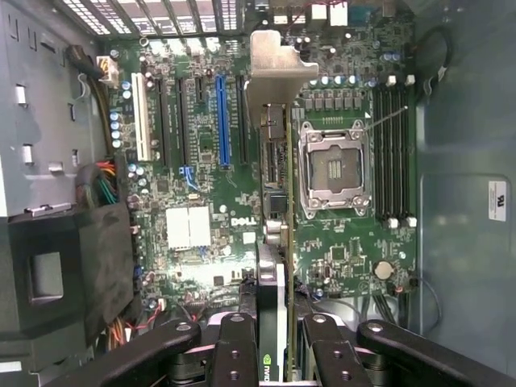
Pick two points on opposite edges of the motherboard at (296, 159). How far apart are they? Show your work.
Physical size: about 30.5 cm
Endpoints: (125, 170), (413, 152)
Apparent size = sqrt((413 - 125)^2 + (170 - 152)^2) = 289 px
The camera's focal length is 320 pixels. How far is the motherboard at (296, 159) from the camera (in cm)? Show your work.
Depth = focal length * physical size / apparent size = 320 * 30.5 / 289 = 33.8 cm
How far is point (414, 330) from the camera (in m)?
0.36
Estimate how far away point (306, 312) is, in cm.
11.8
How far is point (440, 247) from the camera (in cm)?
31.2
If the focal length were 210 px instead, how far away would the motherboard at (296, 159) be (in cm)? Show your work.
Depth = focal length * physical size / apparent size = 210 * 30.5 / 289 = 22.2 cm
